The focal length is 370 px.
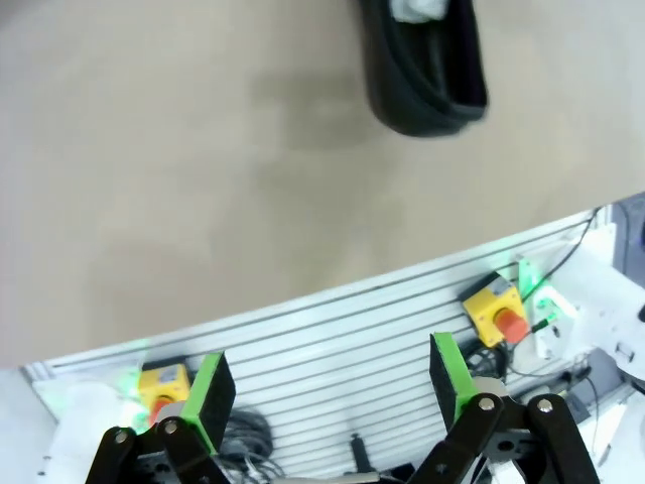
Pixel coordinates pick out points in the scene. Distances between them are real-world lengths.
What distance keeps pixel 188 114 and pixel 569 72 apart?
36.0 cm

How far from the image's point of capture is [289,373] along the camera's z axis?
529 millimetres

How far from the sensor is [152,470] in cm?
8.7

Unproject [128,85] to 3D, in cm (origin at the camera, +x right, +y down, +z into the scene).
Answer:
(-15.1, -12.5, 23.4)

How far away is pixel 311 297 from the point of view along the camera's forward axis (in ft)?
1.57

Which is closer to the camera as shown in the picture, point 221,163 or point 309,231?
point 221,163

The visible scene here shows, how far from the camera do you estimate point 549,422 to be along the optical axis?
3.07 inches

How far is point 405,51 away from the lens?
186 millimetres

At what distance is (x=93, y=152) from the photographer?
0.25m

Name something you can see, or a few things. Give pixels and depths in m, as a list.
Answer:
- ribbed metal rail [333,333]: 0.509 m

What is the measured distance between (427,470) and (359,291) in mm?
417

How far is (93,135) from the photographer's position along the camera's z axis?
0.792 feet

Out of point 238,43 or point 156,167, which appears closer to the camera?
point 238,43

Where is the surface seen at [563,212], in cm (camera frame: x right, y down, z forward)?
(26.0, -3.9, 33.9)

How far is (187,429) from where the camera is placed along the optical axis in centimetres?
9.2

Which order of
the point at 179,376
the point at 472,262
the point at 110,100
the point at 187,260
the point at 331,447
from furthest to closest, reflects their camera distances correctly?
the point at 331,447 → the point at 472,262 → the point at 179,376 → the point at 187,260 → the point at 110,100

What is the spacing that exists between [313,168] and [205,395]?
0.21 m

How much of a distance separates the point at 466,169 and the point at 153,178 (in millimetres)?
263
